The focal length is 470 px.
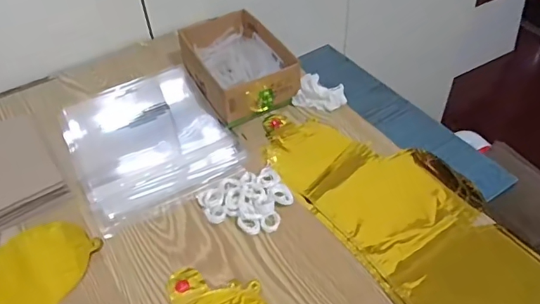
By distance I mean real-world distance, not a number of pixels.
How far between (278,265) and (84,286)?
0.705 feet

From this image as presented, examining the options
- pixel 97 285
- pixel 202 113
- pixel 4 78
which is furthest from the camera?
pixel 4 78

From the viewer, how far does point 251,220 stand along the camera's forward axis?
1.850 feet

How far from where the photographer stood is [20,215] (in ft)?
1.933

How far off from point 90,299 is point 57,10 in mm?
524

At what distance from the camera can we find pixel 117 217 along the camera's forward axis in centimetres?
57.4

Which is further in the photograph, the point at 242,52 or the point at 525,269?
the point at 242,52

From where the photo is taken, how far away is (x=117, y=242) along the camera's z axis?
0.554 m

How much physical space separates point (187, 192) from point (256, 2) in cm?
70.5

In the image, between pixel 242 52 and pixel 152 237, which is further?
pixel 242 52

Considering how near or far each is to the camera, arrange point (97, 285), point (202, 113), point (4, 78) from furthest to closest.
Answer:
point (4, 78), point (202, 113), point (97, 285)

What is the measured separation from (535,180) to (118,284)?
2.673 feet

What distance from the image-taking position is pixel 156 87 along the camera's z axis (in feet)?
2.489

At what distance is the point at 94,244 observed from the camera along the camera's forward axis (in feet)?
1.791

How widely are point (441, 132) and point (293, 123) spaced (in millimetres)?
215

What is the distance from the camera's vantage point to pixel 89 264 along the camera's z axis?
0.534 metres

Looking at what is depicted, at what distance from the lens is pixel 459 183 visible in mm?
616

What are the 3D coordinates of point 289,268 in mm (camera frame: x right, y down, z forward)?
(22, 131, 525)

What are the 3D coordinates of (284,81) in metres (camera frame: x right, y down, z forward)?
(0.021, -0.103, 0.683)

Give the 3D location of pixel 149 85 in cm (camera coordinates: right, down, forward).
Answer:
(-19.6, -10.8, 76.2)

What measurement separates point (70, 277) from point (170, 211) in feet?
0.439

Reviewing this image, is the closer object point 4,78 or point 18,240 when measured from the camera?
point 18,240

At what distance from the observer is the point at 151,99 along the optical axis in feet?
2.430
